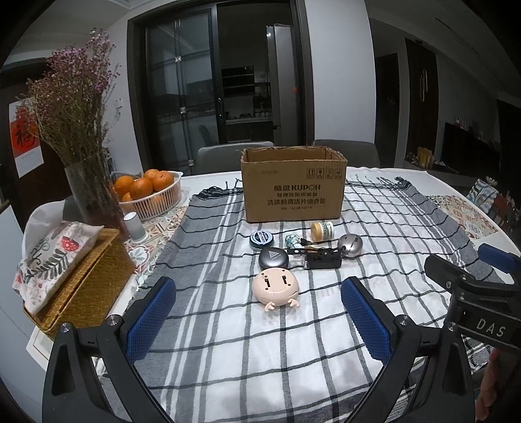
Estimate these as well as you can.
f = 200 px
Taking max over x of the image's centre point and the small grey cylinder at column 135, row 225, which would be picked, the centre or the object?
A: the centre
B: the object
A
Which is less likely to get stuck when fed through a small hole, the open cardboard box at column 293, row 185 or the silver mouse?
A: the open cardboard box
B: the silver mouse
B
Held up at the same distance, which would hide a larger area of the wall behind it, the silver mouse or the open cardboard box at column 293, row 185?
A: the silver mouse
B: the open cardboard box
B
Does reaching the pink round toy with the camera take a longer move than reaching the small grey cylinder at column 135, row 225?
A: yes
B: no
B
